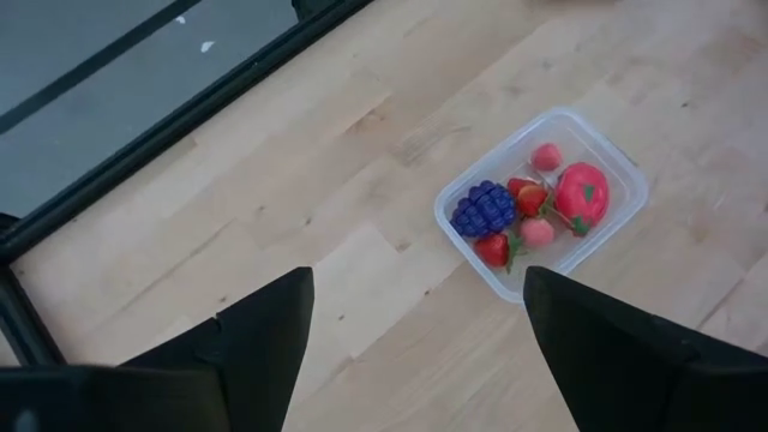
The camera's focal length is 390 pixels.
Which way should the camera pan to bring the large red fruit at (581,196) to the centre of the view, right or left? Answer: right
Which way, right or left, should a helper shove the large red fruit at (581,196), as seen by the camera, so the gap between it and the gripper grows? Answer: right
